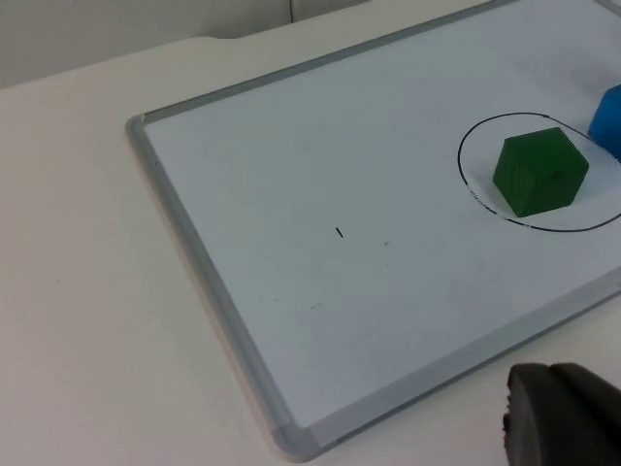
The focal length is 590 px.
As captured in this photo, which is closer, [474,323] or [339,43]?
[474,323]

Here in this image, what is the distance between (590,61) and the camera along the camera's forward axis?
658mm

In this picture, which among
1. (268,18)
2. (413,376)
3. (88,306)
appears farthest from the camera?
(268,18)

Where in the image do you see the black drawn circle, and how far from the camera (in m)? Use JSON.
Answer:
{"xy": [459, 160], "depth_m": 0.561}

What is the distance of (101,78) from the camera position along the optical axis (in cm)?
67.1

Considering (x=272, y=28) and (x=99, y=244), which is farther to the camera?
(x=272, y=28)

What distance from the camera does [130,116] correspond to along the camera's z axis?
625 mm

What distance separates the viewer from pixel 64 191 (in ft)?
1.814

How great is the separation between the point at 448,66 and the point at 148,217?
0.367 m

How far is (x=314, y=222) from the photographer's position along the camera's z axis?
0.516 meters

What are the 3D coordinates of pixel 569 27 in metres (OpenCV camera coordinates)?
(0.298, -0.253, 0.704)

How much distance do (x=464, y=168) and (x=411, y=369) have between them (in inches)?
8.58

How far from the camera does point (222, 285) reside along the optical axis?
47.5cm

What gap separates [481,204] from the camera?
524 mm

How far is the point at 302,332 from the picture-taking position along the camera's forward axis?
1.459ft

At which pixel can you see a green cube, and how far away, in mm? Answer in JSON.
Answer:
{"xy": [539, 174], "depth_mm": 478}

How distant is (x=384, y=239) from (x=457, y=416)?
160 mm

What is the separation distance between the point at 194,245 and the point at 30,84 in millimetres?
321

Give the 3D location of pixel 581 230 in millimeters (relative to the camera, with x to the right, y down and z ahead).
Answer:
(223, -11, 501)
